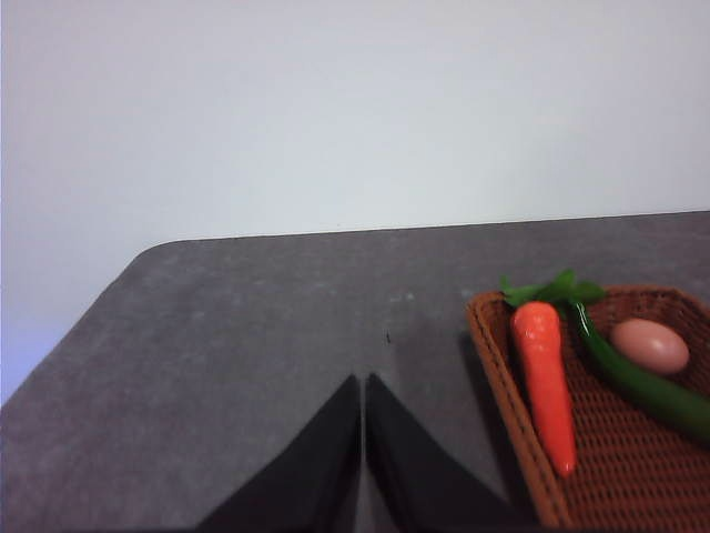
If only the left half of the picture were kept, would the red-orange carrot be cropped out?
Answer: yes
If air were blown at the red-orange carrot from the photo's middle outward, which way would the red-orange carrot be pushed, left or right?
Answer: right
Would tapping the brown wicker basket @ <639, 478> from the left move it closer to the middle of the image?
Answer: no
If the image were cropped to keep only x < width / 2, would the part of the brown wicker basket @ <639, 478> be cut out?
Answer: yes
